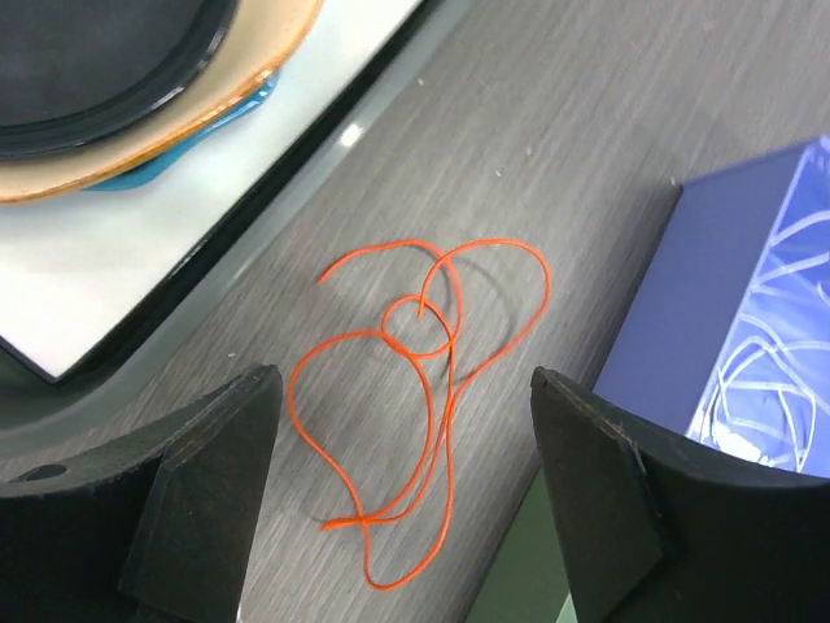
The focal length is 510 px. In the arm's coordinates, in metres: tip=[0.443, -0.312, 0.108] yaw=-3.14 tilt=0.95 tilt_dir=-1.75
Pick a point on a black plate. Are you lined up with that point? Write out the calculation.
Black plate: pixel (87, 65)
Where the gripper would land if lowered vertically: (358, 362)
Error right in the picture ≈ -0.094 m
Error up in the picture ≈ 0.093 m
Picture right, in the arm's axes = (cos(yaw), sin(yaw)) = (cos(-3.14), sin(-3.14)) = (-1.000, -0.002)
Picture up, in the arm's axes = (-sin(yaw), cos(yaw)) = (0.002, -1.000)
Move = error right × picture right + error up × picture up = -0.094 × (-1.000, -0.002) + 0.093 × (0.002, -1.000) = (0.094, -0.093) m
Goal = tip + move = (0.443, -0.312) + (0.094, -0.093) = (0.537, -0.405) m
Distance to move = √(0.094² + (-0.093)²) = 0.132 m
Lined up (within 0.02 m)? 0.132 ≥ 0.02, so no
